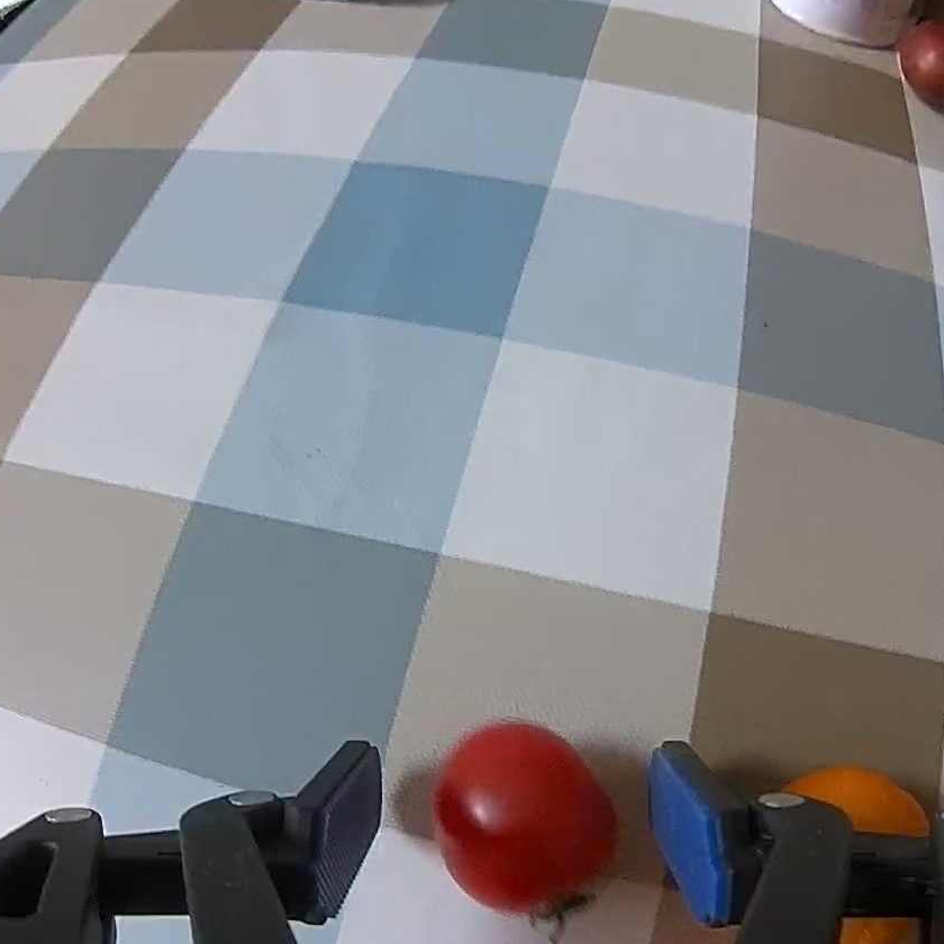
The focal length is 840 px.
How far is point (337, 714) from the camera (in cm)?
18.2
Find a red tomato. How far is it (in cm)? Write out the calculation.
Position in the image: (524, 814)
Endpoints: (447, 869), (591, 771)
Span in the image = sqrt((591 - 447)**2 + (869 - 771)**2) = 174 px
Physical span ~ 3.2 cm
Depth = focal length * physical span / span in the image = 840 * 3.2 / 174 = 15.4 cm
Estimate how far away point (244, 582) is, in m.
0.193
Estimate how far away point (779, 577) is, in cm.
19.8
